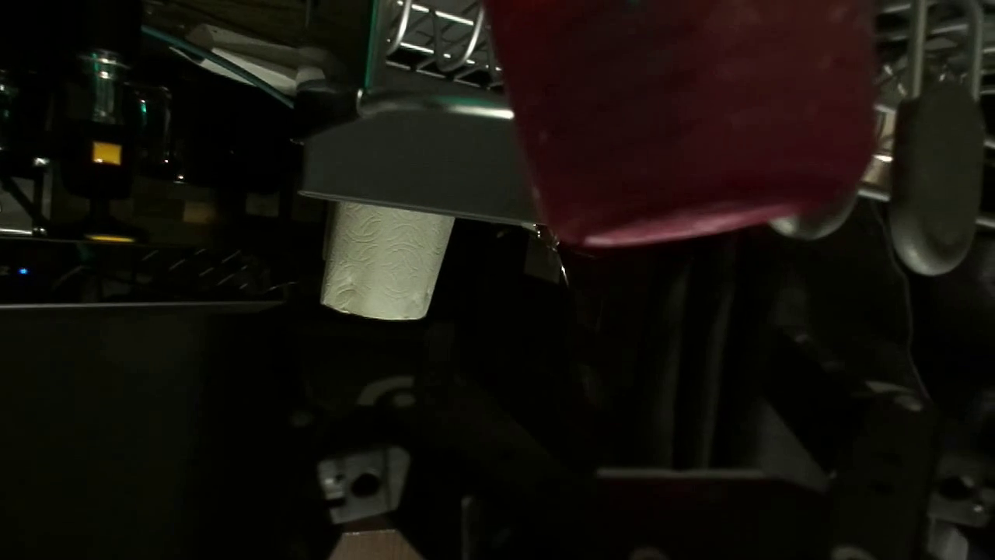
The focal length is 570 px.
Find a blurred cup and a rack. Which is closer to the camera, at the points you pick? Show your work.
Blurred cup: at (693, 117), depth ≈ 8.3 cm
Rack: at (442, 102), depth ≈ 15.8 cm
Depths: 8.3 < 15.8
Answer: blurred cup
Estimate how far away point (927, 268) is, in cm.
17.5
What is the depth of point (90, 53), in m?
0.241
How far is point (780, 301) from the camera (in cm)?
39.2
